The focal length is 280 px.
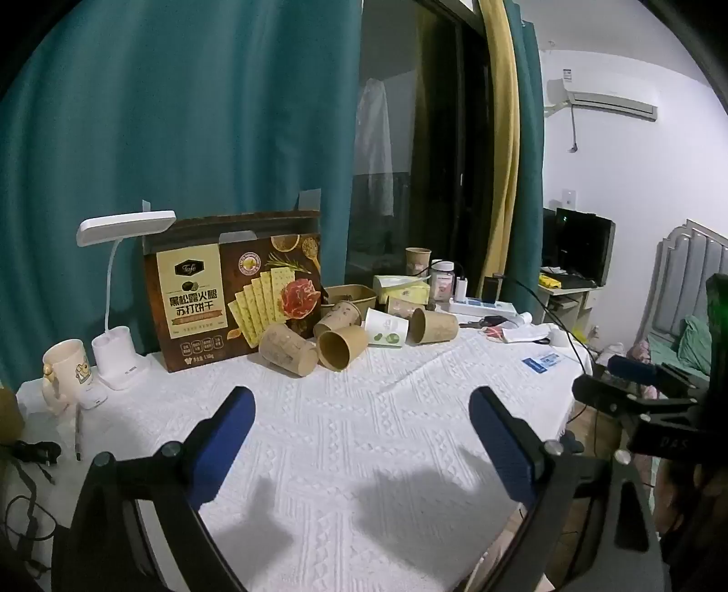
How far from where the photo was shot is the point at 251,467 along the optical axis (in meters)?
0.27

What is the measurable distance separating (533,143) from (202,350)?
54.52 inches

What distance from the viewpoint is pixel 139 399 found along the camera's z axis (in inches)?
12.95

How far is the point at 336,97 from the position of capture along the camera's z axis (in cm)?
47.2

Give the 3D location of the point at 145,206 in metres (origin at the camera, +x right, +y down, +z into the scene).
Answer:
(-0.378, -0.184, 0.357)

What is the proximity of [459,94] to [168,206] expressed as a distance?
1.31m

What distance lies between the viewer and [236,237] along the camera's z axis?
0.42 m

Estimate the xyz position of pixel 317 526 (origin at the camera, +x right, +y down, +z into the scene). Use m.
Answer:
(-0.042, 0.207, 0.209)

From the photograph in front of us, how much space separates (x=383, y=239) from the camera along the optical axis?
1507mm

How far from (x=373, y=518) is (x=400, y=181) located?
1.48 meters

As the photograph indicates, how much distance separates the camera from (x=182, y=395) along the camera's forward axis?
36.6 centimetres

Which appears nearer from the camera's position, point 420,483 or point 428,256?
point 420,483

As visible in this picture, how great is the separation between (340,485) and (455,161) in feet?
4.32

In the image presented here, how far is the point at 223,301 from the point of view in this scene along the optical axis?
44.4 centimetres

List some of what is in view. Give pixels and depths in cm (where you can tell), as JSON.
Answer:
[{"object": "mug", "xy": [63, 371]}, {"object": "upright paper cup", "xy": [417, 261], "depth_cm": 77.5}, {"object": "cracker box", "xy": [236, 292], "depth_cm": 45.5}, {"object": "white desk lamp", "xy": [117, 359]}]

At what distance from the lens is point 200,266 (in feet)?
1.32

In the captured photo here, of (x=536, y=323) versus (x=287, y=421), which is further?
(x=536, y=323)

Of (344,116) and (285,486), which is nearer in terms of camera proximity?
(285,486)
